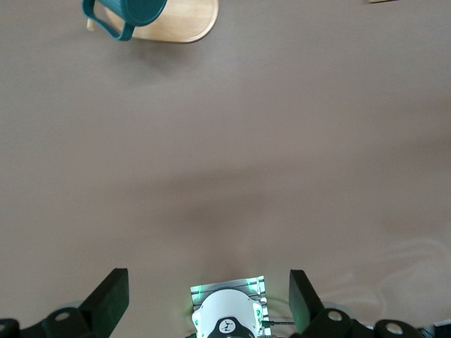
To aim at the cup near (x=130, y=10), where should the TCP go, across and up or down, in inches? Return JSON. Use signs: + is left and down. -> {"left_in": 4.1, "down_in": -9.3}
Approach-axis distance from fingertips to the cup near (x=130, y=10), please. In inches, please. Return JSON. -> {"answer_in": 6.8}
